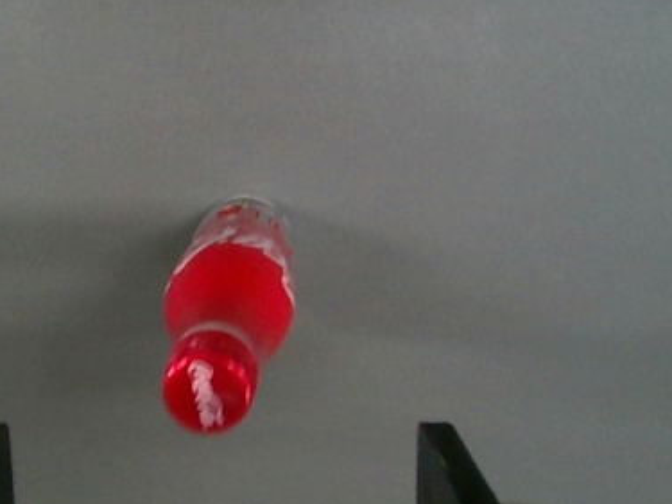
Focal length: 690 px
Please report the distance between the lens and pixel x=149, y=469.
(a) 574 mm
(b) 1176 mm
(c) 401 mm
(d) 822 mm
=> (c)
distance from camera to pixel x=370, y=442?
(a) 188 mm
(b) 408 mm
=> (b)
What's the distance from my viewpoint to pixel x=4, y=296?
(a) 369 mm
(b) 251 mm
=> (a)
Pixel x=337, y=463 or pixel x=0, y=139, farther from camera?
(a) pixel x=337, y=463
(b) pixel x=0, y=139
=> (a)
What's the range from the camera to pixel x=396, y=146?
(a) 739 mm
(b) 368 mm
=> (b)
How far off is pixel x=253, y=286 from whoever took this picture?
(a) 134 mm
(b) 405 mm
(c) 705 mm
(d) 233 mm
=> (d)
